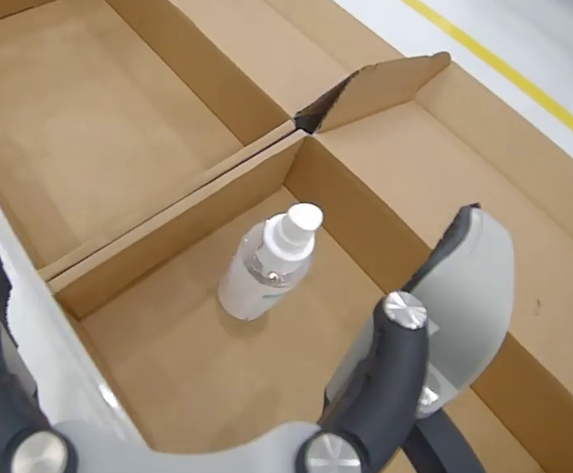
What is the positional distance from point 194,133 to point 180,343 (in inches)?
7.22

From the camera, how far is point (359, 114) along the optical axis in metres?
0.340

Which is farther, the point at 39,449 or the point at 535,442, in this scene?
the point at 535,442

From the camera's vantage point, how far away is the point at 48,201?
28.3 centimetres

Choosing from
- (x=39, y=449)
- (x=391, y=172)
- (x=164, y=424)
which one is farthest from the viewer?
(x=391, y=172)

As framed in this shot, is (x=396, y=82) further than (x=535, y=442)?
Yes

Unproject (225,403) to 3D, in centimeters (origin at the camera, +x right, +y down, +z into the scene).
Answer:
(-4.2, 11.1, 26.9)

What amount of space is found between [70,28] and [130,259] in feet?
0.943

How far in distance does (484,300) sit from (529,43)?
82.92 inches

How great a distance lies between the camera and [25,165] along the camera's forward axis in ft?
0.944

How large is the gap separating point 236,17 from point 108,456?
15.90 inches

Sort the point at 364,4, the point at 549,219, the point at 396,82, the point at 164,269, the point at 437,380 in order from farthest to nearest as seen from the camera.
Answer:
the point at 364,4, the point at 549,219, the point at 396,82, the point at 164,269, the point at 437,380

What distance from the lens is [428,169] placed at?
0.354 m

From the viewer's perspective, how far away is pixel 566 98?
1652 mm

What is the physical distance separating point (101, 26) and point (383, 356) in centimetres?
43.1

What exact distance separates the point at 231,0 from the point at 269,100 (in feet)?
0.670

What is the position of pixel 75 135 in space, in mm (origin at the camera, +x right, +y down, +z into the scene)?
(-186, -87, 311)

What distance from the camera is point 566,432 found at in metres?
0.285

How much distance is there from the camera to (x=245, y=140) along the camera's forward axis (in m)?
0.350

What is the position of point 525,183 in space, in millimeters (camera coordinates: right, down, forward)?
(233, -53, 427)

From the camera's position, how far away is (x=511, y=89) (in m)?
1.572

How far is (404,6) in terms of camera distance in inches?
64.33
